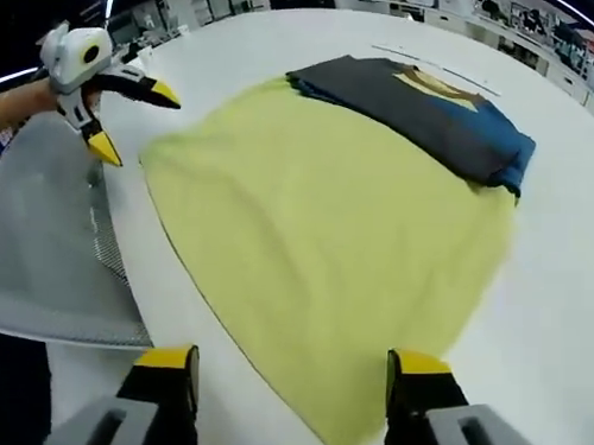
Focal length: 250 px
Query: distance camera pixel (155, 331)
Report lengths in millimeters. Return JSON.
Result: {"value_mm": 147}
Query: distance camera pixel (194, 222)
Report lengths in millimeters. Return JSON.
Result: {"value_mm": 196}
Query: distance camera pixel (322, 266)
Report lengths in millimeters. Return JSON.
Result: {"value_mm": 160}
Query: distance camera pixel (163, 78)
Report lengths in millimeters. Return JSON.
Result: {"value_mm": 504}
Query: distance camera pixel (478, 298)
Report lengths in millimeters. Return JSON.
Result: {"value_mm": 130}
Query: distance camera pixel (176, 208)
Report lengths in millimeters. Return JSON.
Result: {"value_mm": 210}
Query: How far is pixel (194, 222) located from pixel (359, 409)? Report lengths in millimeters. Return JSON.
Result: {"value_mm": 182}
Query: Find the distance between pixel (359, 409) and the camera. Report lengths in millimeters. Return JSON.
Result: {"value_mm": 105}
